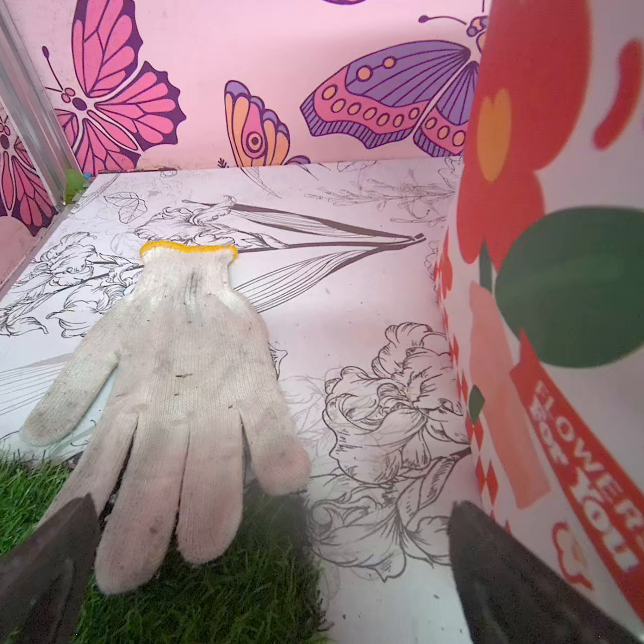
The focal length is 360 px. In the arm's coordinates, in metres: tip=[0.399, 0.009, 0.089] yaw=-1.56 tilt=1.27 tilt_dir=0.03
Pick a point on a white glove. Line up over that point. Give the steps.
White glove: pixel (183, 337)
Where the gripper would land: (281, 588)
Offset right in the picture: about -0.058 m
Offset up in the picture: about 0.129 m
Picture right, in the arm's axes = (cos(yaw), sin(yaw)) = (cos(-1.56), sin(-1.56)) = (0.011, -1.000)
Picture up, in the arm's axes = (-sin(yaw), cos(yaw)) = (1.000, 0.011)
Move = offset right * picture right + offset up * picture up = -0.058 * (0.011, -1.000) + 0.129 * (1.000, 0.011) = (0.128, 0.059) m
Target = tip + move = (0.399, 0.009) + (0.128, 0.059) = (0.527, 0.068) m
Length of the move = sqrt(0.128^2 + 0.059^2) = 0.141 m
Lined up before the move (within 0.02 m)? 0.141 >= 0.02, so no
